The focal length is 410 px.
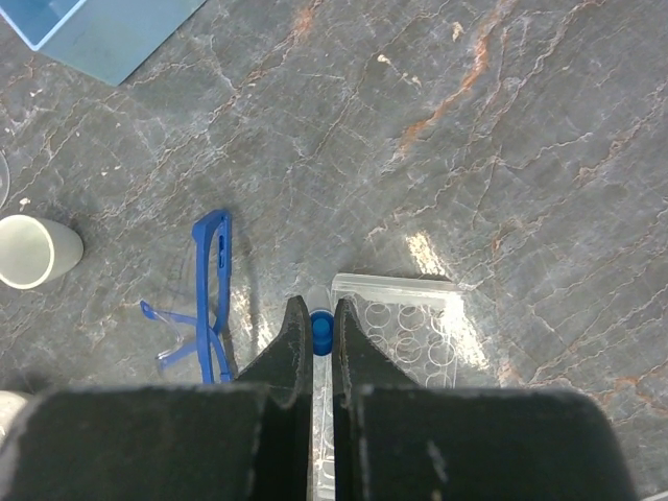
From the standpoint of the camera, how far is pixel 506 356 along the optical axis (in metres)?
0.262

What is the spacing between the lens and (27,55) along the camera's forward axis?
0.280 metres

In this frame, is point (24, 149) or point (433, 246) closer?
point (433, 246)

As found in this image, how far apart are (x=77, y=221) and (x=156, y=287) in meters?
0.073

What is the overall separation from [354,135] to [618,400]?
0.238 metres

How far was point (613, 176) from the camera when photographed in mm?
248

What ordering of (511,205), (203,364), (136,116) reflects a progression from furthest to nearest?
(136,116) > (511,205) > (203,364)

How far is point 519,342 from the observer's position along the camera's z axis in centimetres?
26.0

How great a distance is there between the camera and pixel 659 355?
0.252m

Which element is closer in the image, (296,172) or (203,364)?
(203,364)

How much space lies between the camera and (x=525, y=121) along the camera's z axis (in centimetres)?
25.1

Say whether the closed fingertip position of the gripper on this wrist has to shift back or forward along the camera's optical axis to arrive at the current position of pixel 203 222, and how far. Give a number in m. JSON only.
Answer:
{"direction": "forward", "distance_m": 0.093}

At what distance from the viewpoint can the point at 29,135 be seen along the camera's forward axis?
0.284 metres

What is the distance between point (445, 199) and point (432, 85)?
72 millimetres

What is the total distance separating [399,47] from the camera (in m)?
0.255

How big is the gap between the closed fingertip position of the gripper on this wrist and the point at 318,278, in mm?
122

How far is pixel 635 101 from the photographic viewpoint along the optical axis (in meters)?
0.244

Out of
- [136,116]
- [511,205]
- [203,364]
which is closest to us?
[203,364]

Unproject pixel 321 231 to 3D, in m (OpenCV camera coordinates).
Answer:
(-0.006, -0.013, 0.268)

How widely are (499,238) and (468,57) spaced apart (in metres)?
0.114

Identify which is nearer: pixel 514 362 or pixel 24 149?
pixel 514 362

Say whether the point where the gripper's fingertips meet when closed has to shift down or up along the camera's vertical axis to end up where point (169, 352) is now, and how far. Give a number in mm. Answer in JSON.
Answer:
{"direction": "down", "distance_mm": 50}

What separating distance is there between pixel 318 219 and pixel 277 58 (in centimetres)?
10.8

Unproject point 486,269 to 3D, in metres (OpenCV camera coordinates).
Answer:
(0.099, 0.012, 0.259)

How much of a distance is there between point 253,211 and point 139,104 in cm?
10.7

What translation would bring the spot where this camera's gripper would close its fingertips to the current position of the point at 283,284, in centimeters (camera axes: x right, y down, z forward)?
(-3.0, 0.1, 12.4)

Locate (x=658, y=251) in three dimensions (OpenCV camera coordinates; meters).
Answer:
(0.201, 0.000, 0.248)
